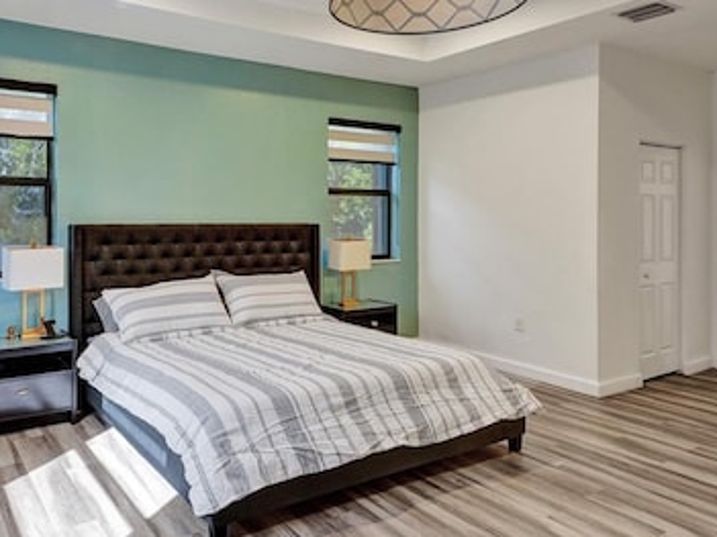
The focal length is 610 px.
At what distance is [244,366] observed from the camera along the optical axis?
10.4 feet

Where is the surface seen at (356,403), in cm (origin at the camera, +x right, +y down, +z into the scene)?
(-3, 63, 302)

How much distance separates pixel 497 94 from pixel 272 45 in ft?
6.72

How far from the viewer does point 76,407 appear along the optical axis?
3.66 m

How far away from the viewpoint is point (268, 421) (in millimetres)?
2688

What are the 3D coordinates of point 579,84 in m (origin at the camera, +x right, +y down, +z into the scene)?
(1.61, -1.39, 4.79)

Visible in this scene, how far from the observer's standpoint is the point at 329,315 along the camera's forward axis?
4.97 metres

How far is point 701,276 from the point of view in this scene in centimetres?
610

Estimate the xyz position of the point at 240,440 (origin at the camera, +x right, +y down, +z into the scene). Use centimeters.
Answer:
(-50, 70, 257)

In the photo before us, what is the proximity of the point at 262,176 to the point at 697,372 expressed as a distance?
13.7ft

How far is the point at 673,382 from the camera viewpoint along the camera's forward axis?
561cm

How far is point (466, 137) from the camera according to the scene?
5.64 meters

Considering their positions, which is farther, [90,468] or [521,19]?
[521,19]

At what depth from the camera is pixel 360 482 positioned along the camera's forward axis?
9.79ft

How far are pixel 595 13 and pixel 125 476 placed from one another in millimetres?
3872

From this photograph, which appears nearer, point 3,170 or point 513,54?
point 3,170

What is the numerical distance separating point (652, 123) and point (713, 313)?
1.96 meters

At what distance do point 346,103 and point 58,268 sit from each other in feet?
9.83

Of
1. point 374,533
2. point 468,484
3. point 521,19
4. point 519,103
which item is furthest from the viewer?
point 519,103

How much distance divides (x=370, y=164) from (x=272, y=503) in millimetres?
3777

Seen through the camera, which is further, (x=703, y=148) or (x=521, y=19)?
(x=703, y=148)

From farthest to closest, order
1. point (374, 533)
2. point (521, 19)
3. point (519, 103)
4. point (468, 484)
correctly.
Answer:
point (519, 103)
point (521, 19)
point (468, 484)
point (374, 533)

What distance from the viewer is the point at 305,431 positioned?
2.78m
